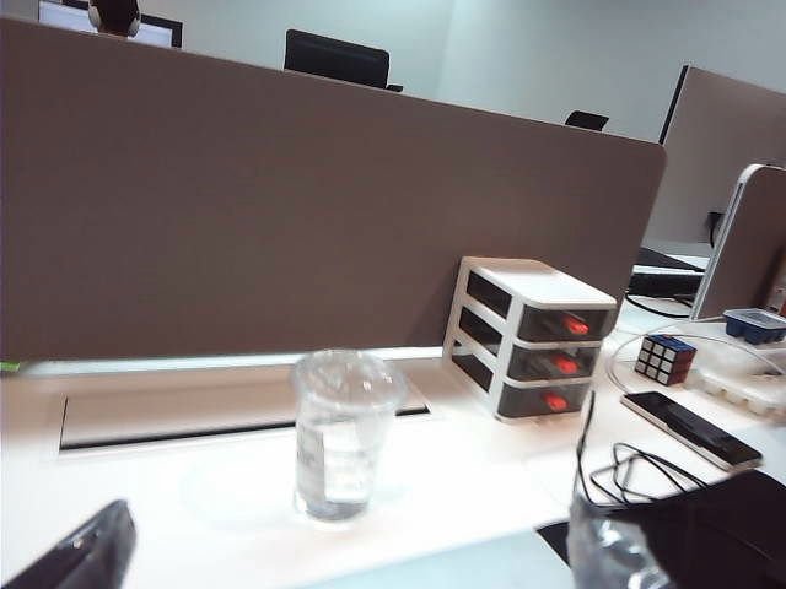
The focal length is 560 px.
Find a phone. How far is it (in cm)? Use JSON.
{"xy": [690, 427], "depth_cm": 71.3}
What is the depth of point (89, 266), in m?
0.563
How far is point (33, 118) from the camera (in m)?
0.496
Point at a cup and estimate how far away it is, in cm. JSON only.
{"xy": [345, 430], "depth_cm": 41.9}
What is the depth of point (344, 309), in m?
0.707
